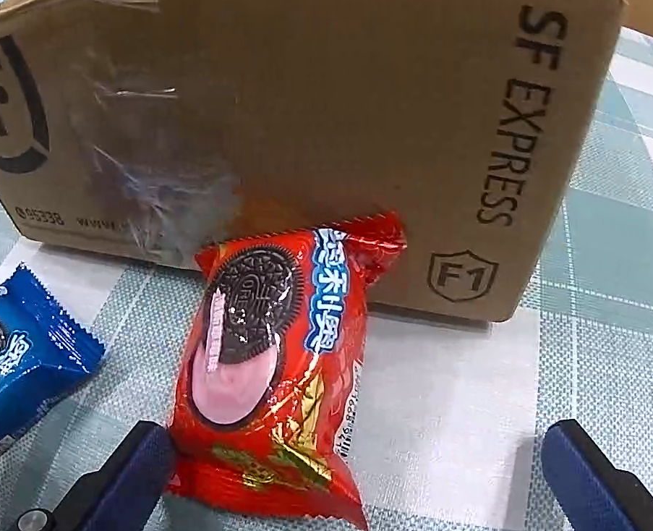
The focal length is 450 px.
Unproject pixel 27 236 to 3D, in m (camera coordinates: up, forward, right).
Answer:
(0.016, 0.166, -0.135)

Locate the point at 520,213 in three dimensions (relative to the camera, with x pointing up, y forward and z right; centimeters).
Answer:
(1.2, 9.4, 4.4)

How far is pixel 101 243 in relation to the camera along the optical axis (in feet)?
0.49

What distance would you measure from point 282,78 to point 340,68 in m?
0.01

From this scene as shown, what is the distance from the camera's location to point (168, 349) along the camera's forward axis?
137 mm

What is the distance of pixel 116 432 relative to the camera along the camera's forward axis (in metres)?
0.12

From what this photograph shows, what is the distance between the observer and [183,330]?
14.1 centimetres

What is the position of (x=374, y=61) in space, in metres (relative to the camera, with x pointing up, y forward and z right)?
(0.038, 0.076, 0.008)

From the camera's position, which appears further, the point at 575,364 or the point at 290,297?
the point at 575,364

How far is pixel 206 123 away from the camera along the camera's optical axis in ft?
0.32

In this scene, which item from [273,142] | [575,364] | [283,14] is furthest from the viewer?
[575,364]

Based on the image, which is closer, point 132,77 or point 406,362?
point 132,77

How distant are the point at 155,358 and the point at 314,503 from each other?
73 mm

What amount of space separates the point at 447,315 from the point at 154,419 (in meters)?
0.10

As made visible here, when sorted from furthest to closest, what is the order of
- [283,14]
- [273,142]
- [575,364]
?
[575,364]
[273,142]
[283,14]

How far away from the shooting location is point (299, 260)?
0.11 metres

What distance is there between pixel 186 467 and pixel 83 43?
0.11 meters

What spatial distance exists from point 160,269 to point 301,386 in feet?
0.30

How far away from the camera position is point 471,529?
3.73 inches

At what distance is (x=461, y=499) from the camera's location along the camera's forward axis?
100 mm

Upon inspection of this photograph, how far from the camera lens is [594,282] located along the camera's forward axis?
143mm

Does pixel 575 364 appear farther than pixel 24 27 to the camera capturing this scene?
Yes
